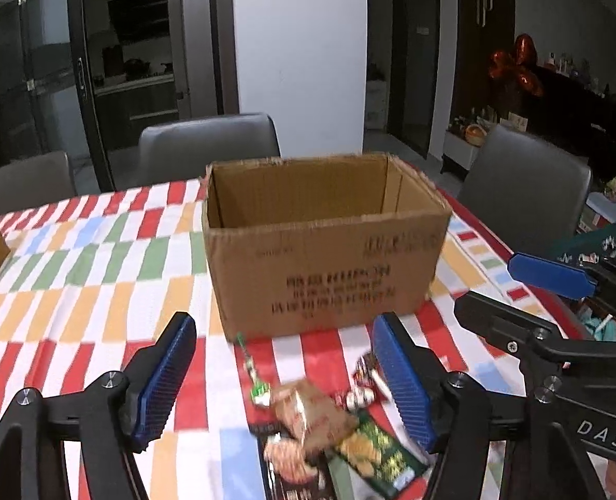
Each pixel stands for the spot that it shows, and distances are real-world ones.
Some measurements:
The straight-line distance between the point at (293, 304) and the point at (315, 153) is 1317 mm.
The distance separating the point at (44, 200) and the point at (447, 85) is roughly 2796 mm.
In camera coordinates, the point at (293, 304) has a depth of 312 mm.
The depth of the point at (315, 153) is 1519 mm.
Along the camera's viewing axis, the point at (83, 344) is 313 mm out.
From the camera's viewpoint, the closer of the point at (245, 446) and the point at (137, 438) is the point at (137, 438).
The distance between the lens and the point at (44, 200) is 624 mm.
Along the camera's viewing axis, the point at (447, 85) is 2254 mm out.
